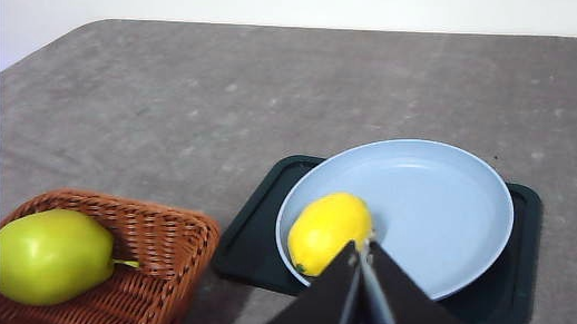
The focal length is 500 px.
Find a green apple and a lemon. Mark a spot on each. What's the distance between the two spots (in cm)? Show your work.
Green apple: at (52, 252), depth: about 38.3 cm
Lemon: at (336, 218), depth: about 38.7 cm
Gap in the image plane: about 21.7 cm
Depth gap = 38.7 - 38.3 = 0.4 cm
Total distance = sqrt(gap in the image plane^2 + depth gap^2) = sqrt(21.7^2 + 0.4^2) = 21.7 cm
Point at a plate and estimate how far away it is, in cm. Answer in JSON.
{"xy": [440, 207], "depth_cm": 44.6}
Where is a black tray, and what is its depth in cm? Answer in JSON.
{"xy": [492, 305], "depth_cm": 37.3}
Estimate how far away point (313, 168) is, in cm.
48.5
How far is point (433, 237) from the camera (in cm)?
42.2
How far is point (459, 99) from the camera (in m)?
0.610
